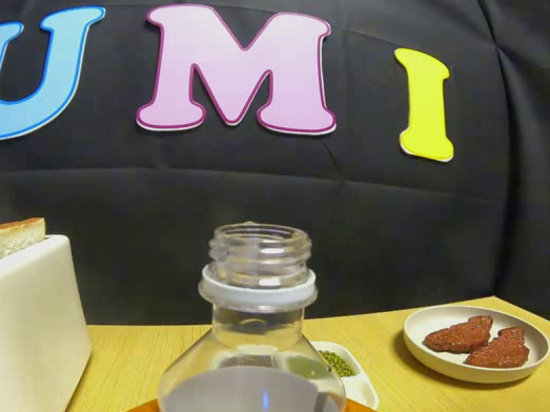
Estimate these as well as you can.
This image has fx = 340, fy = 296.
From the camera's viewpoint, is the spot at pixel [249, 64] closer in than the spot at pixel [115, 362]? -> No.
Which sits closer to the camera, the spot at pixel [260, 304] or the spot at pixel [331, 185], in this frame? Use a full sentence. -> Between the spot at pixel [260, 304] and the spot at pixel [331, 185], the one closer to the camera is the spot at pixel [260, 304].
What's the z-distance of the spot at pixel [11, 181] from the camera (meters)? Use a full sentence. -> The camera's distance to the spot at pixel [11, 181] comes out to 0.434 meters.
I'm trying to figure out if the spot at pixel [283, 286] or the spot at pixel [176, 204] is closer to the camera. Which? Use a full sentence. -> Out of the spot at pixel [283, 286] and the spot at pixel [176, 204], closest to the camera is the spot at pixel [283, 286].
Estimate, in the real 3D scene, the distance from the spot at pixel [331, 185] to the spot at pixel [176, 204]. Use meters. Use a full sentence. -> The 3D distance between the spot at pixel [331, 185] and the spot at pixel [176, 204] comes to 0.270 meters.
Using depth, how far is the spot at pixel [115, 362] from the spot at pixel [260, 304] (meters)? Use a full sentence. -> The vector from the spot at pixel [115, 362] to the spot at pixel [260, 304] has a length of 0.323 meters.
